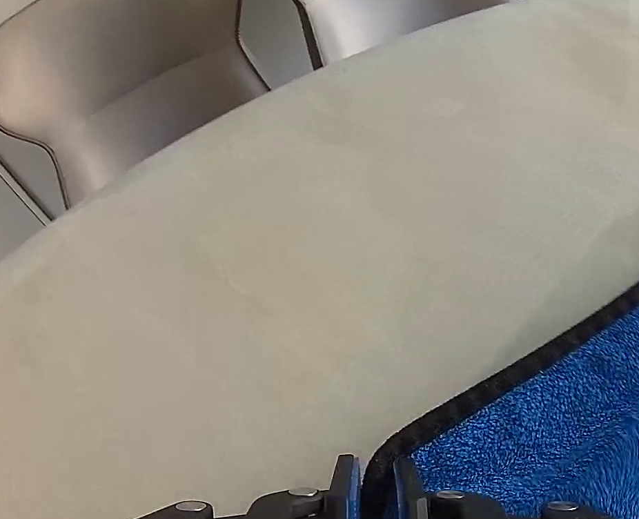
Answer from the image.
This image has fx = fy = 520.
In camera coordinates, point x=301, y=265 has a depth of 23.9 cm.
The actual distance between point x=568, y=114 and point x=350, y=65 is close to 16.4 cm.
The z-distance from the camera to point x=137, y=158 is 85.6 cm.
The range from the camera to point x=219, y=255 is 26.4 cm.
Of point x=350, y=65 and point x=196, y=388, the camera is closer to point x=196, y=388.
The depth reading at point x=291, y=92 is 35.5 cm.
